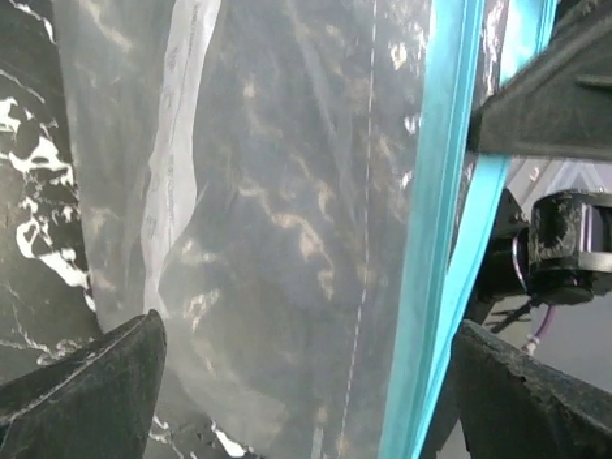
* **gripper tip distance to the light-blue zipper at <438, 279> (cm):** 4
